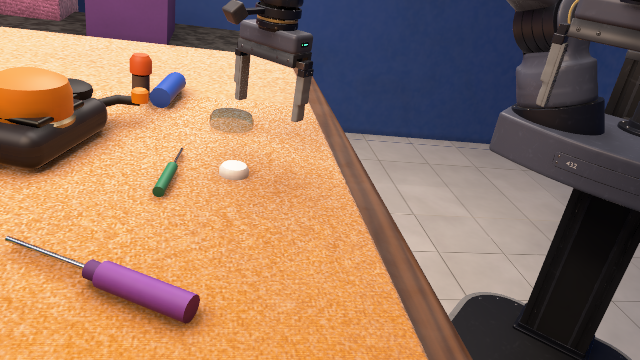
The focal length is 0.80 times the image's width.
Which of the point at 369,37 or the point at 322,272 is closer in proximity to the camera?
the point at 322,272

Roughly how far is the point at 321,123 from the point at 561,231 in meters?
0.616

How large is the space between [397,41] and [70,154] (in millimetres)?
2523

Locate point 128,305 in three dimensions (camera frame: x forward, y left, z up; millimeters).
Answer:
(485, 181, -119)

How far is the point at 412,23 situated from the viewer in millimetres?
2972

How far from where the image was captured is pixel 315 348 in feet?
1.545

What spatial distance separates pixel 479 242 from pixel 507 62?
146.7 cm

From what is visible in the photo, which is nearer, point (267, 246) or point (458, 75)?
point (267, 246)

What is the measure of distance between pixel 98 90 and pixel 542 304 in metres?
1.132

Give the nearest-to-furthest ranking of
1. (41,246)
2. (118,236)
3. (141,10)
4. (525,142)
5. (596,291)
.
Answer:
(41,246) → (118,236) → (525,142) → (596,291) → (141,10)

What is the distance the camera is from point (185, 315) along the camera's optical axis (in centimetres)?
46.5

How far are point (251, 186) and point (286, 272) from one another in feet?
0.674

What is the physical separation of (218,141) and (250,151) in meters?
0.062

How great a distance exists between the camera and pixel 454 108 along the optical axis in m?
3.263

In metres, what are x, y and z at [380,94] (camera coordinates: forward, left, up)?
(3.137, -0.370, 0.522)

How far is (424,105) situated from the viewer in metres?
3.219

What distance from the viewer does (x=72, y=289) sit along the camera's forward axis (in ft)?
1.619

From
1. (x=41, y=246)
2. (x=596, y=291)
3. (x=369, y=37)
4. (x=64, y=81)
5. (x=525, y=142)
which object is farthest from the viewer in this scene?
(x=369, y=37)

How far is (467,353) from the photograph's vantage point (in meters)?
0.538

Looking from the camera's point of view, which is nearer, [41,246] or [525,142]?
[41,246]

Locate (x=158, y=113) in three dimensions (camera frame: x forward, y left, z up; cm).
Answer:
(94.8, 29.8, 12.3)

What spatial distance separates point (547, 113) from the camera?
2.977ft

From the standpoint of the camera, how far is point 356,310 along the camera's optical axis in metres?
0.528
